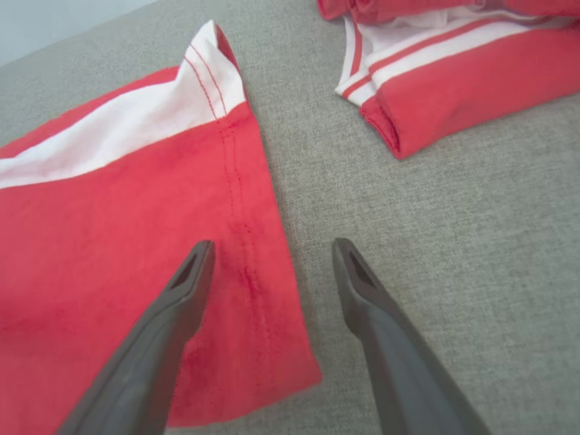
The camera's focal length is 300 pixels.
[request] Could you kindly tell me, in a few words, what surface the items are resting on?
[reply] A grey, woven-looking surface
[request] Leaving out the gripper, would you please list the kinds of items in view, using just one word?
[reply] Cloths
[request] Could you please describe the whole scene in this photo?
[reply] Two red and white pieces of cloth, possibly garments, lie on a grey, woven-looking surface. One is spread out on the left, and the other is bunched or folded at the upper right. The two dark fingers of a gripper reach in from the bottom, with one over the left cloth.
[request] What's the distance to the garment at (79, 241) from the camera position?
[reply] 141 mm
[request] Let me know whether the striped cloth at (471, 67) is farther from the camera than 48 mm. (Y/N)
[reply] Y
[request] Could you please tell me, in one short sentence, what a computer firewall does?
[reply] A firewall monitors network traffic and blocks connections that its rules don't allow.
